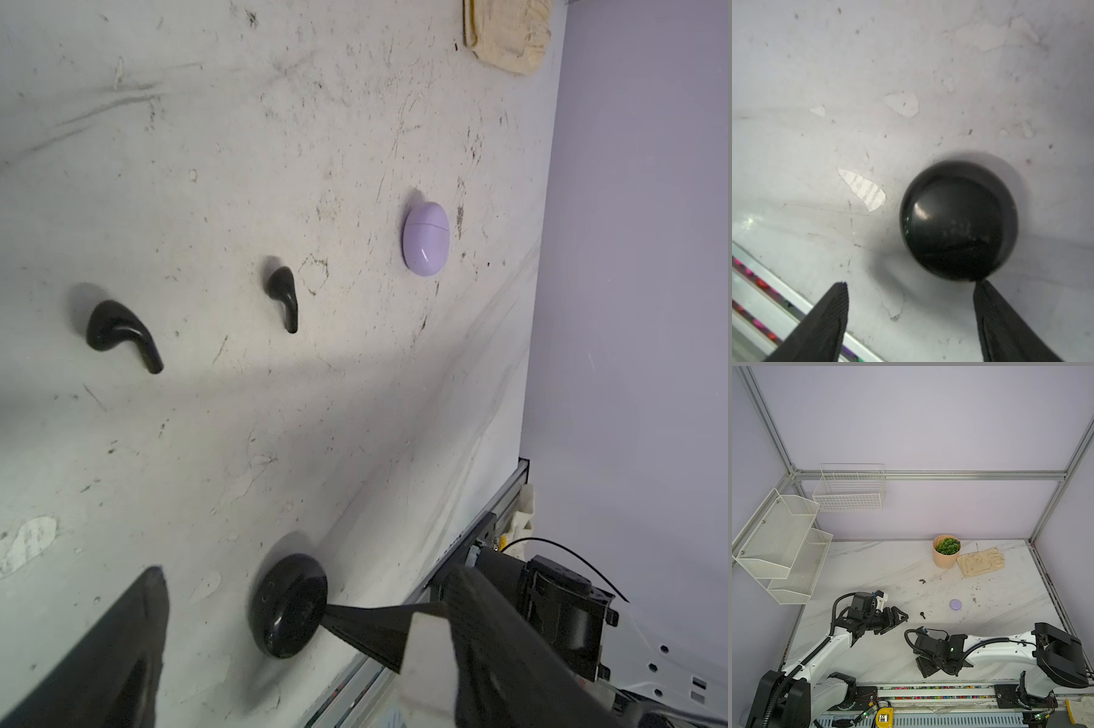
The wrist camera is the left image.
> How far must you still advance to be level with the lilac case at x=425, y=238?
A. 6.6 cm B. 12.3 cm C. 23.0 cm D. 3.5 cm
C.
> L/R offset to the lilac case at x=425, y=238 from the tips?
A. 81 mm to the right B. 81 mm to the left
A.
